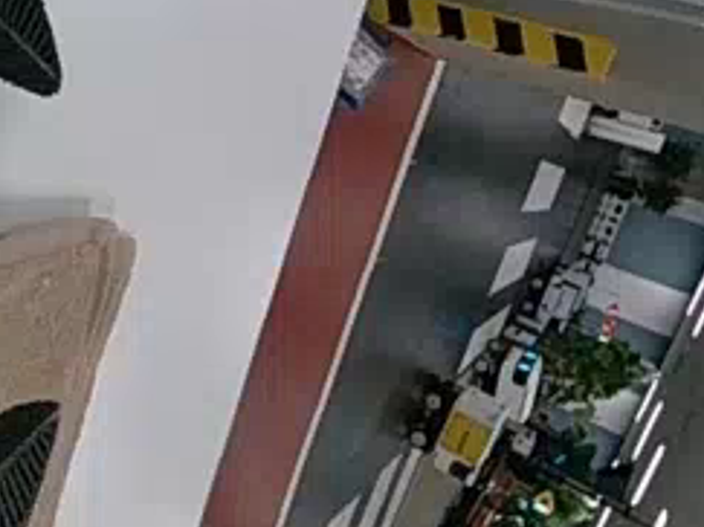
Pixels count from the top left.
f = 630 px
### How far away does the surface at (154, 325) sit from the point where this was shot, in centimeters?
39.1 cm.

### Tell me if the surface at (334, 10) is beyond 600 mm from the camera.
No.

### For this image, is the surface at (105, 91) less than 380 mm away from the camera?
Yes.

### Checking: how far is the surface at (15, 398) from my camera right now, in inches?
12.0 in.

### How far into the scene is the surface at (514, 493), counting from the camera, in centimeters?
1104.9 cm.

